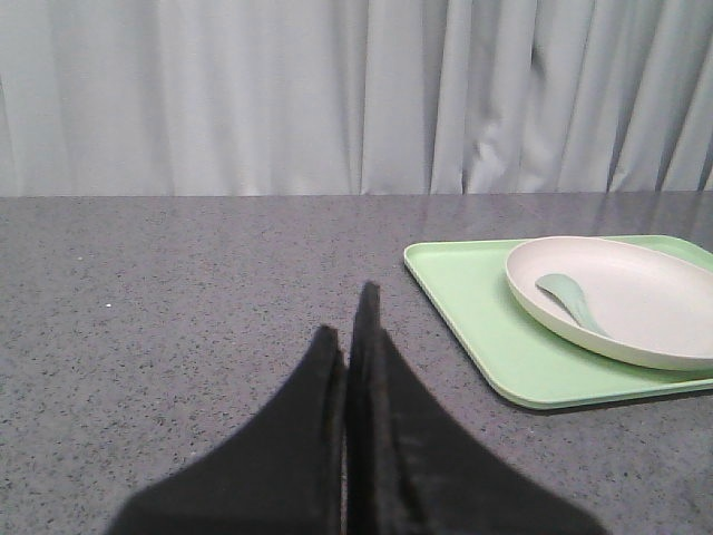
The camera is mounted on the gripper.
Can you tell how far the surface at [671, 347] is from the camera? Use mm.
477
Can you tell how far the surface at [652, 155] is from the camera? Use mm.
894
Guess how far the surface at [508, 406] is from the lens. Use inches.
15.6
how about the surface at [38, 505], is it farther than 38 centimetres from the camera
No.
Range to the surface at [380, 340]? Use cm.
10.7
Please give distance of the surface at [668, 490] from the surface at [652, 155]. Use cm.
69.3
